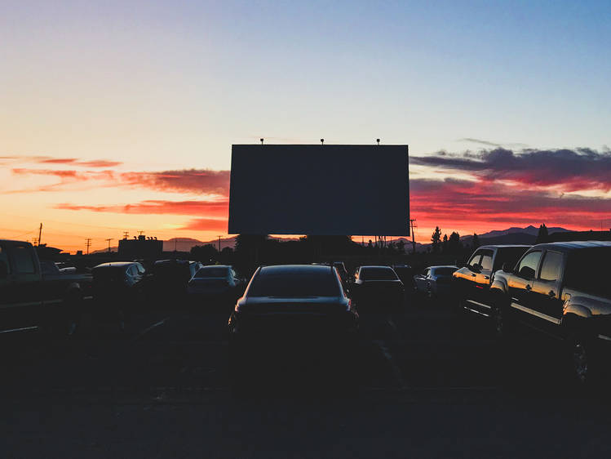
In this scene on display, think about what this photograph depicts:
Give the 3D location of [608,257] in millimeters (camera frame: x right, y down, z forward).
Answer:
(4375, 406, 8255)

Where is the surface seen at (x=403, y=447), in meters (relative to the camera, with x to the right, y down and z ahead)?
(0.91, 2.01, 5.30)

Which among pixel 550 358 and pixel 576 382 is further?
pixel 550 358

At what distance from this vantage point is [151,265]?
25.4 m

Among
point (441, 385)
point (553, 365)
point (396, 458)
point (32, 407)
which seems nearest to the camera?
point (396, 458)

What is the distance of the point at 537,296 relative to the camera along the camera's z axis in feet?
30.1

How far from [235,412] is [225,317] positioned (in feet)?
36.9

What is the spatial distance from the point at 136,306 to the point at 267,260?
57228 millimetres

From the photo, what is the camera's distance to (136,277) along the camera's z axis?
1933 cm

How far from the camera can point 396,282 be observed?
68.4ft

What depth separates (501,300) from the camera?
1124 centimetres

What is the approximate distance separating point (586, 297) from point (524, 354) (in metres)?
4.07

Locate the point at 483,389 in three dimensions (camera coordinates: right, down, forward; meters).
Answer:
(2.42, 2.17, 7.81)

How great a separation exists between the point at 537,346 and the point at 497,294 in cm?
245

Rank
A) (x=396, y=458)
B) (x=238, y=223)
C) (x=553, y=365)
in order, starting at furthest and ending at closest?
(x=238, y=223) > (x=553, y=365) > (x=396, y=458)

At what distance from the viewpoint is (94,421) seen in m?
6.16

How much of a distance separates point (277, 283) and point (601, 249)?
482 cm

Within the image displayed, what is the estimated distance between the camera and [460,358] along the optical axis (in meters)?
10.3

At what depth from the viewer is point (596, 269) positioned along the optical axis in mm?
8138

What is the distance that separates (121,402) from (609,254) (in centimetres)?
701

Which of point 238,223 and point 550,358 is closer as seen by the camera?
point 550,358

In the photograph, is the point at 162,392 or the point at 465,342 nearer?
the point at 162,392

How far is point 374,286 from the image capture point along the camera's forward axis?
2070cm
